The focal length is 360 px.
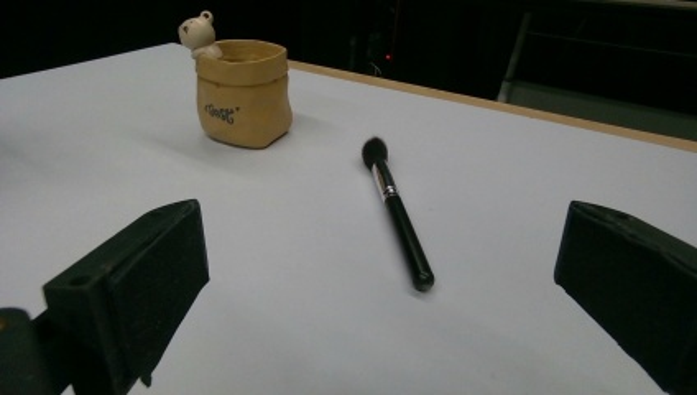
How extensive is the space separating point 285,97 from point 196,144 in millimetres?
91

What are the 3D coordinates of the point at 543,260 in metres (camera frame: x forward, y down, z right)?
(0.211, 0.038, 0.116)

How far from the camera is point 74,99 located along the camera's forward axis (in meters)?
0.405

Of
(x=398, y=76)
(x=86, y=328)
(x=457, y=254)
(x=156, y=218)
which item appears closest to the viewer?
(x=86, y=328)

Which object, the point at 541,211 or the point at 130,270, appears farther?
the point at 541,211

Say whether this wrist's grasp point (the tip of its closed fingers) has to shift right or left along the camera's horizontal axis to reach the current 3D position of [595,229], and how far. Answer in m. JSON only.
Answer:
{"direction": "right", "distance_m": 0.046}

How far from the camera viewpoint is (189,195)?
0.258m

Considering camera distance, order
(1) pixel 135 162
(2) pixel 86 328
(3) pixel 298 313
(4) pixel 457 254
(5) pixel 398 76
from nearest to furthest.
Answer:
1. (2) pixel 86 328
2. (3) pixel 298 313
3. (4) pixel 457 254
4. (1) pixel 135 162
5. (5) pixel 398 76

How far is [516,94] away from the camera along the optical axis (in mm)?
1576

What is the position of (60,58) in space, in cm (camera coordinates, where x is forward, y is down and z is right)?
(105.5, -41.3, -85.6)

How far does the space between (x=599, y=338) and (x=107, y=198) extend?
0.310 metres

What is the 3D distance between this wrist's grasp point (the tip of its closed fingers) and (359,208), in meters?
0.137

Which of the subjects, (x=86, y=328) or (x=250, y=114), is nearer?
(x=86, y=328)

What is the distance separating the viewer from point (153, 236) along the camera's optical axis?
0.226ft

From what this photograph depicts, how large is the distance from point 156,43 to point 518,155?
1397 mm

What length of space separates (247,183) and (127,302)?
0.217 m

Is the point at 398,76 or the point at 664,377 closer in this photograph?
the point at 664,377

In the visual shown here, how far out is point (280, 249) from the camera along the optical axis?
0.214 meters

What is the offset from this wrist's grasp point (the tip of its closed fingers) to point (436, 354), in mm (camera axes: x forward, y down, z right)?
(48, 64, 31)

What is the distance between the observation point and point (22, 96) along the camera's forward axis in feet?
1.335

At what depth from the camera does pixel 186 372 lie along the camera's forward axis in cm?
15.1

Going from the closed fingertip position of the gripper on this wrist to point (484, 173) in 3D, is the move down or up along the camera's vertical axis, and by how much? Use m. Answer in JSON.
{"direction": "up", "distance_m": 0.026}

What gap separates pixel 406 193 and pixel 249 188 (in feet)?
0.387

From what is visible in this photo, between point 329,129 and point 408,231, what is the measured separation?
0.585 feet

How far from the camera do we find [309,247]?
0.215 meters

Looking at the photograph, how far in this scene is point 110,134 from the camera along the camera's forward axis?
33.6cm

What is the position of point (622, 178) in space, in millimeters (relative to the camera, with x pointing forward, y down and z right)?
(292, -15, 226)
